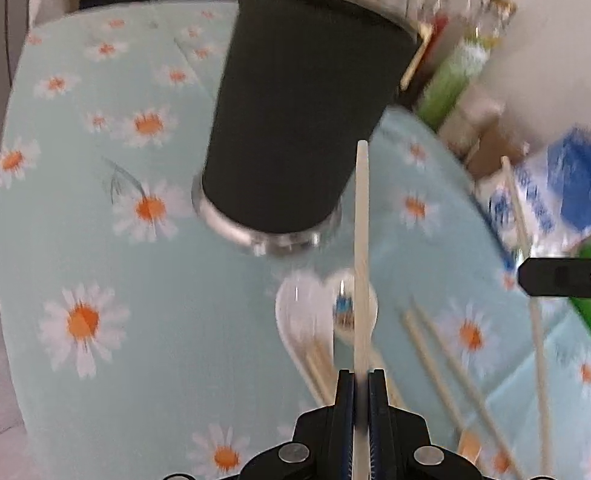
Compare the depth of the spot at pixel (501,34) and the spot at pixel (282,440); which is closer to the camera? The spot at pixel (282,440)
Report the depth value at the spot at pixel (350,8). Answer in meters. Around 0.221 m
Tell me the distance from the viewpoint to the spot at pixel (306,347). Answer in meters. Around 0.214 m
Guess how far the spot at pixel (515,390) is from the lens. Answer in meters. Around 0.240 m
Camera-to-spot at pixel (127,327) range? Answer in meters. Around 0.207 m
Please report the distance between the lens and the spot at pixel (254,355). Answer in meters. Around 0.216 m
